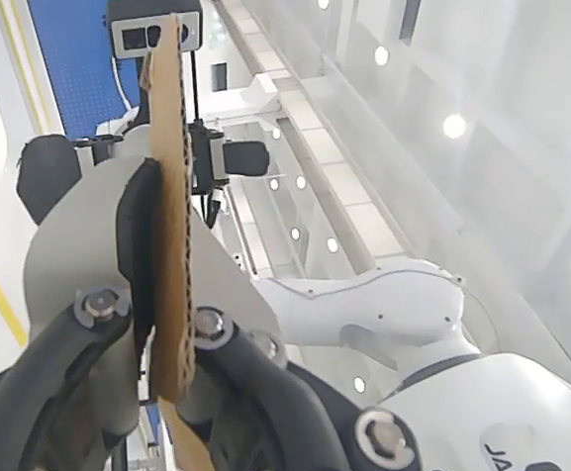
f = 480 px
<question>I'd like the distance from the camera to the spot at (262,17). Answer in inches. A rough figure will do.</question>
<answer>Estimated at 272 inches.</answer>
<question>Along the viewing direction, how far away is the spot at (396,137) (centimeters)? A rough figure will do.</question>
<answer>Depth: 582 centimeters.</answer>
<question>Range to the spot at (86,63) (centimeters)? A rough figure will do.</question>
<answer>About 294 centimeters from the camera.</answer>
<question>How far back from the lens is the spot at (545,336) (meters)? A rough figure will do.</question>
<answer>Estimated at 4.85 meters.</answer>
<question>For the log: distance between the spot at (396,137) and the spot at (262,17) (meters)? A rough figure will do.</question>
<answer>Around 2.81 meters.</answer>
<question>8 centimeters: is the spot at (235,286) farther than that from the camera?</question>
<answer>yes</answer>
